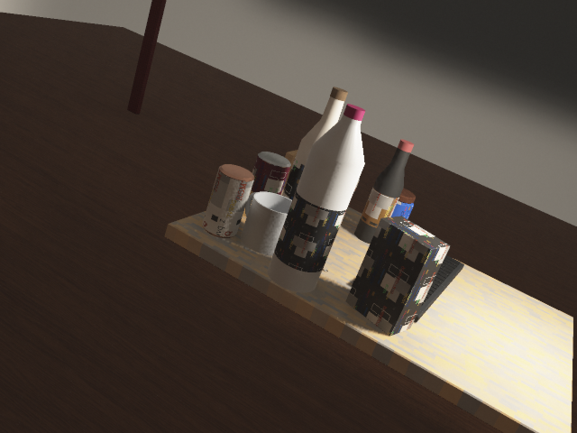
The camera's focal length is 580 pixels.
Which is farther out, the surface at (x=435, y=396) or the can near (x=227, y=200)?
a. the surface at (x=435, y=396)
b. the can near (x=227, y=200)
a. the surface at (x=435, y=396)
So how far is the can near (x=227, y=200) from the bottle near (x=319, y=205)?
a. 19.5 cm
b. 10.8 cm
a. 19.5 cm
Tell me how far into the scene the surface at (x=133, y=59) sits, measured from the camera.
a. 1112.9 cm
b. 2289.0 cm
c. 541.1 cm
c. 541.1 cm
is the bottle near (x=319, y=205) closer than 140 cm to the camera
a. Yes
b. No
a. Yes
